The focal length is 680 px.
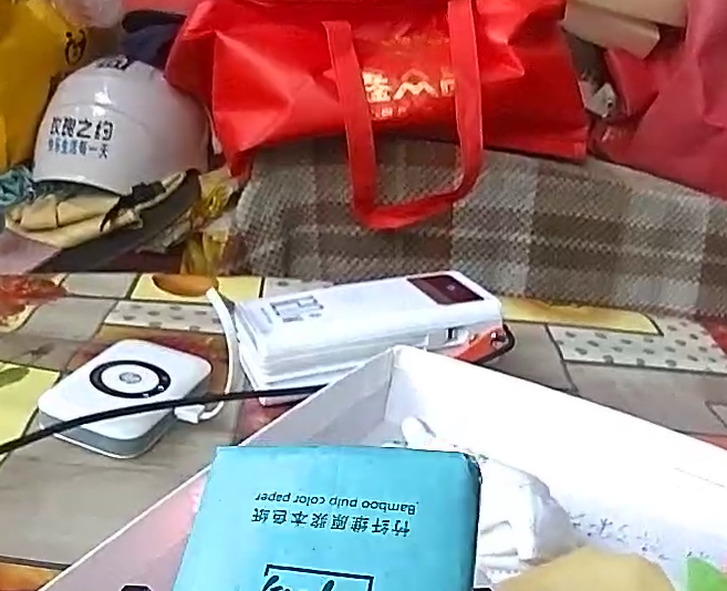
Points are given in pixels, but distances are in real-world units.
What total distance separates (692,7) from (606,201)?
26.0 cm

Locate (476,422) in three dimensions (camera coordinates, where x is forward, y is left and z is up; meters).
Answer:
(0.332, -0.057, -0.062)

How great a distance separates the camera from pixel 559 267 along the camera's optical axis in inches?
27.83

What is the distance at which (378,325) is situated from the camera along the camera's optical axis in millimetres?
379

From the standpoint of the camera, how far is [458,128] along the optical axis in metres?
0.612

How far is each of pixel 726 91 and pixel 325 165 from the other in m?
0.452

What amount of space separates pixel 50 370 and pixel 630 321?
0.441 meters

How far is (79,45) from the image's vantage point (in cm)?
76.2

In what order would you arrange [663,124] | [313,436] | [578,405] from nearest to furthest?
[313,436] → [578,405] → [663,124]

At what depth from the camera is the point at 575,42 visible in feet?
2.689

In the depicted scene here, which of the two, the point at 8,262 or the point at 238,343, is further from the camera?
the point at 8,262

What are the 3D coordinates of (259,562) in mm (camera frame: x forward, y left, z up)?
(101, 16, -42)

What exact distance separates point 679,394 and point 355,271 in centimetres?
35.2

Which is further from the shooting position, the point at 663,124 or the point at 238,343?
the point at 663,124

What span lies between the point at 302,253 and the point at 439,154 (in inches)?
6.80

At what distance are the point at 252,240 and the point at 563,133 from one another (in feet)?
1.158

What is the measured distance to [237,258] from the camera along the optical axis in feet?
2.255

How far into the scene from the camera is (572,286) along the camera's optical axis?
2.330 feet

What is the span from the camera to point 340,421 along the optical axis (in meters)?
0.296

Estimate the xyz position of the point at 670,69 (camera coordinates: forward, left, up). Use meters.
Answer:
(0.731, -0.365, 0.286)

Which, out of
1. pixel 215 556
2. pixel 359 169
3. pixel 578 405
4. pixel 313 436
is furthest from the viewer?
pixel 359 169

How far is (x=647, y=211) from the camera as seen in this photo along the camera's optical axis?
0.690 m

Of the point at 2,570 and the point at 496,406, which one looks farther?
the point at 496,406
